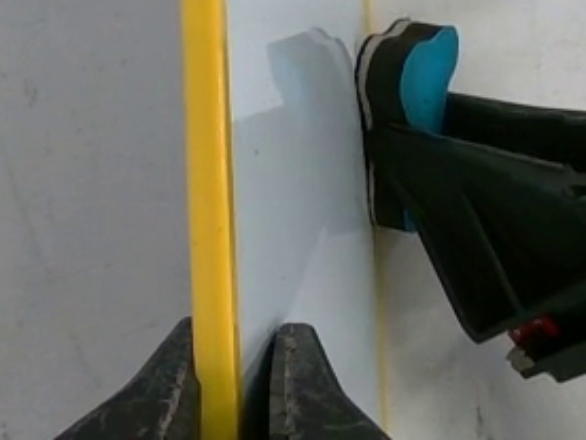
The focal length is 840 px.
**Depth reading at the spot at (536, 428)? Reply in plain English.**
I'd estimate 35.6 centimetres.

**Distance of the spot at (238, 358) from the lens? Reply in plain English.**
Estimated at 12.0 centimetres.

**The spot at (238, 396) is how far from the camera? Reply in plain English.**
Roughly 11.9 centimetres from the viewpoint.

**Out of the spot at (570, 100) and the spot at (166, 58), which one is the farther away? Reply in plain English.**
The spot at (570, 100) is further away.

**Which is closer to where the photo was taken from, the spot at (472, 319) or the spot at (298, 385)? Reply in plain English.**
Looks like the spot at (298, 385).

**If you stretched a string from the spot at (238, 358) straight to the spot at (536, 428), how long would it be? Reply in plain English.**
They're about 27.1 centimetres apart.

